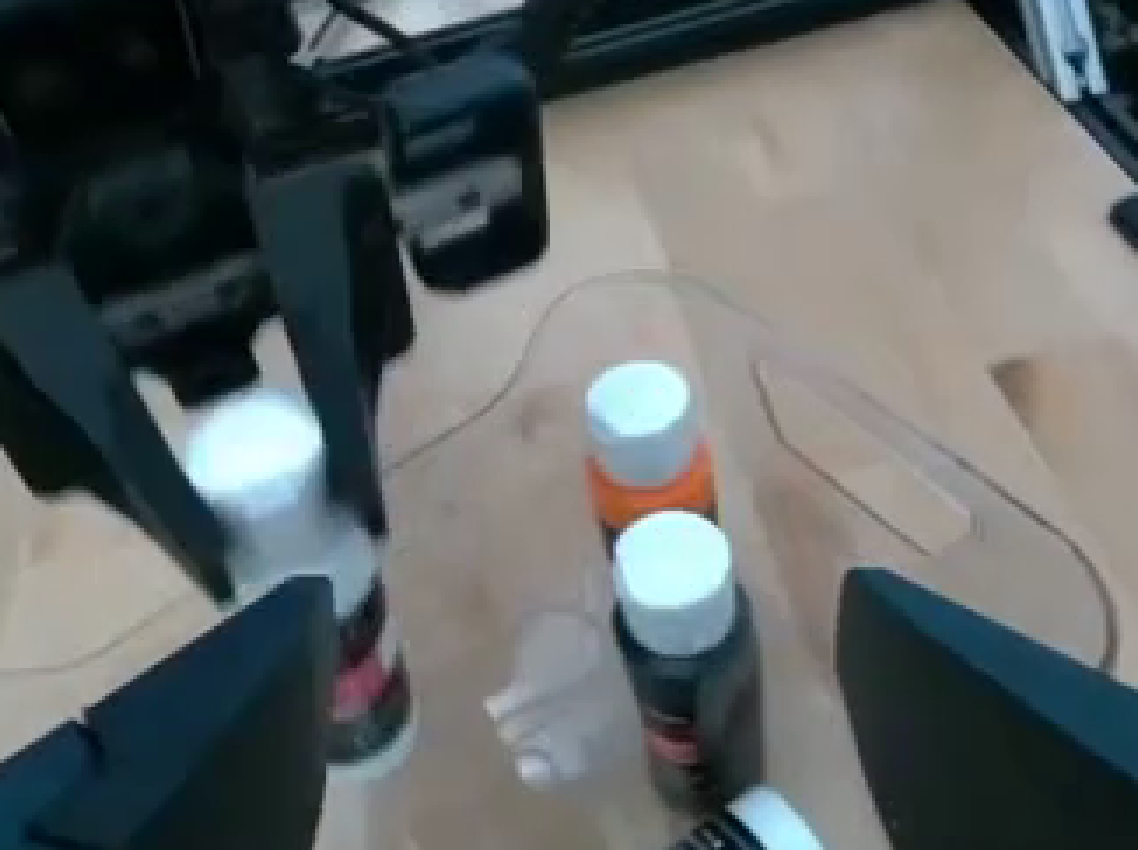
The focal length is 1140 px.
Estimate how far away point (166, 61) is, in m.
0.239
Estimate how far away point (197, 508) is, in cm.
20.7
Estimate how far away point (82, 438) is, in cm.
21.7
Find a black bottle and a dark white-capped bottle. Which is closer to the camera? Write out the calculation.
Black bottle: at (681, 599), depth ≈ 24.6 cm
Dark white-capped bottle: at (250, 459), depth ≈ 20.7 cm
Comparison: 20.7 < 24.6
Closer to the camera: dark white-capped bottle
